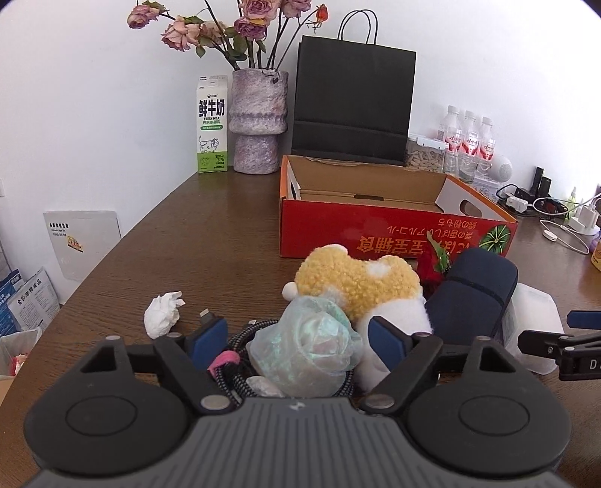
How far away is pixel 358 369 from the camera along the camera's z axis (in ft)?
0.526

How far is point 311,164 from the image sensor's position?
1.565 feet

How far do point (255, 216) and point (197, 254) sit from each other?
126mm

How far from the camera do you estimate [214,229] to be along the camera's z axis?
0.369m

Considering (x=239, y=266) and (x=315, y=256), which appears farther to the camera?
(x=239, y=266)

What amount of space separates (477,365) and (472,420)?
3.0 cm

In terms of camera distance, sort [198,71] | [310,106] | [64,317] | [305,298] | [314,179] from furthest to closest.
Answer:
[198,71]
[310,106]
[314,179]
[64,317]
[305,298]

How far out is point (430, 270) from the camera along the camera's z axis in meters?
0.257

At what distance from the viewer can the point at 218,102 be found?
0.540 m

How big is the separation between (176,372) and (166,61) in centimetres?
78.4

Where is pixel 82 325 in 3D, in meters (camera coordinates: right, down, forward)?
(-0.200, 0.068, 0.196)

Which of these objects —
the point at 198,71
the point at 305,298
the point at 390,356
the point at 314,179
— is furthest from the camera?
the point at 198,71

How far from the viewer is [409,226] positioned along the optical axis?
0.959 ft

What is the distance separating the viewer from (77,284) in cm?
93.5

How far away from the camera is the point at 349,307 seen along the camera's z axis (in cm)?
19.8

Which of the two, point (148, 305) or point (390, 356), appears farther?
point (148, 305)

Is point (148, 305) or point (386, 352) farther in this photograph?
point (148, 305)

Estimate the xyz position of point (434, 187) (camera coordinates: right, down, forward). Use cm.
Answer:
(26.8, -12.5, 49.8)

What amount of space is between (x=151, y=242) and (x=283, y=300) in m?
0.201

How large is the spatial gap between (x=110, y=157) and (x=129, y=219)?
210mm

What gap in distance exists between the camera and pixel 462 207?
43.5cm

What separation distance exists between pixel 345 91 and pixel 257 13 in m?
0.246

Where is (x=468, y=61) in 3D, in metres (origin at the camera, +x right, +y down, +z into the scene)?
(0.462, -0.517, 0.525)
